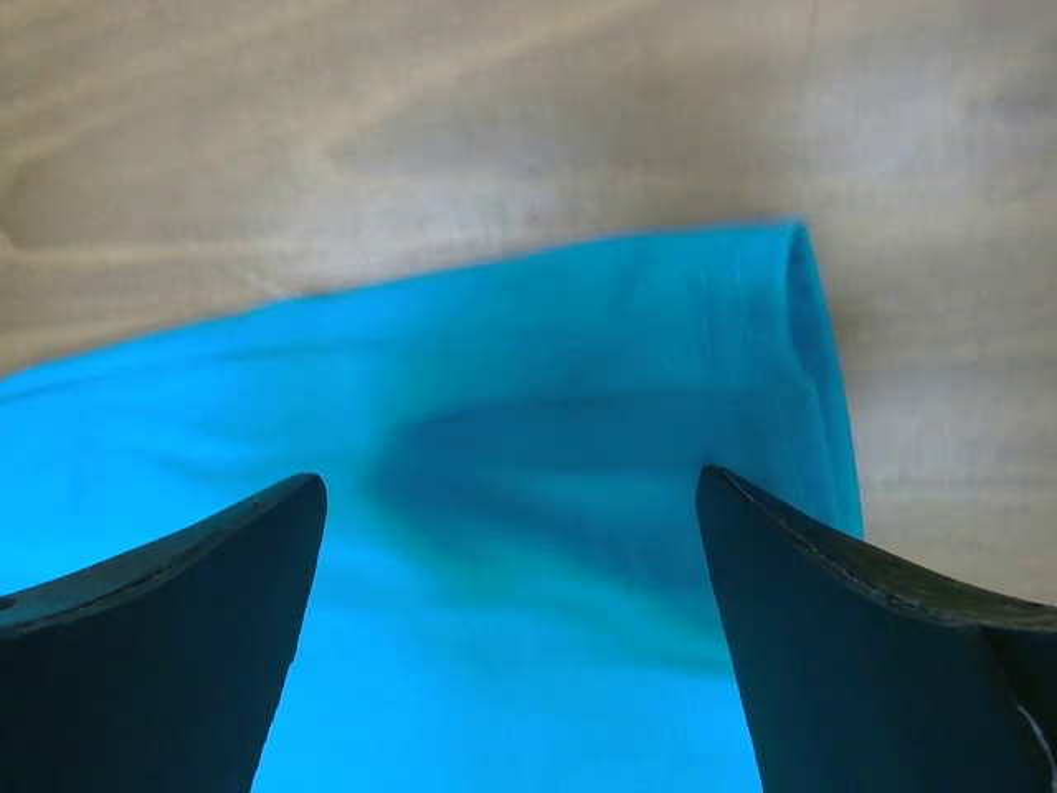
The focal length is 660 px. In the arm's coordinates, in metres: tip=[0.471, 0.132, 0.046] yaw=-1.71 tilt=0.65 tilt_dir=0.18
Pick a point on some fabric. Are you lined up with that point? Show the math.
Fabric: pixel (507, 422)
Going straight down, the gripper lands at: (520, 469)
Offset right in the image ≈ -0.004 m
Offset up in the image ≈ 0.012 m
Image right, in the arm's axes = (cos(yaw), sin(yaw)) = (cos(-1.71), sin(-1.71)) = (-0.139, -0.990)
Image up, in the arm's axes = (-sin(yaw), cos(yaw)) = (0.990, -0.139)
Move = offset right * image right + offset up * image up = -0.004 * (-0.139, -0.990) + 0.012 * (0.990, -0.139) = (0.012, 0.002) m
Target = tip + move = (0.471, 0.132) + (0.012, 0.002) = (0.483, 0.134) m
Length of the move = sqrt(0.012^2 + 0.002^2) = 0.012 m
Lined up (within 0.02 m)? 0.012 < 0.02, so yes
